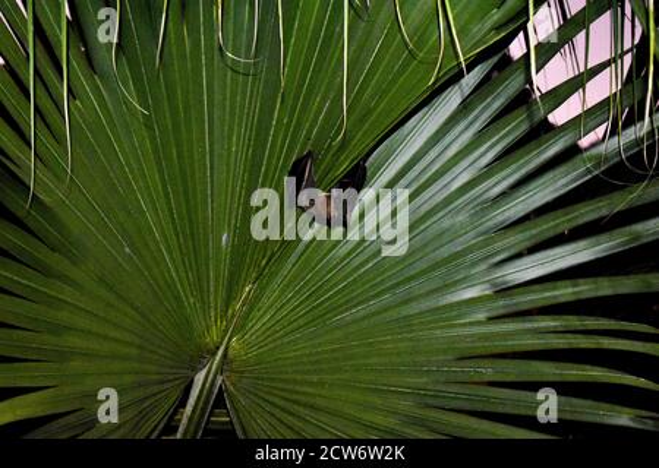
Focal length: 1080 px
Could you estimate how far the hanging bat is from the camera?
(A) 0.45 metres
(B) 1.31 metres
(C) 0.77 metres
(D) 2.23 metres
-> B
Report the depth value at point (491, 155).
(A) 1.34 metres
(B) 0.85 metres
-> A
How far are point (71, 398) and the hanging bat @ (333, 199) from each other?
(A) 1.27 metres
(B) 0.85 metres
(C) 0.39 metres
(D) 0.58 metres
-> C
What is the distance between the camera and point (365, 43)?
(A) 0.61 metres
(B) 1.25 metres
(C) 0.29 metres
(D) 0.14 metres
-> B
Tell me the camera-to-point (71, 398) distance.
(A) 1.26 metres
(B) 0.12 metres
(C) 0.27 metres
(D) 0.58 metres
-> A
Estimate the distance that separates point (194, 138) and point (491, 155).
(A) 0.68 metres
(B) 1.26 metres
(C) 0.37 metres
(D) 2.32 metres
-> C
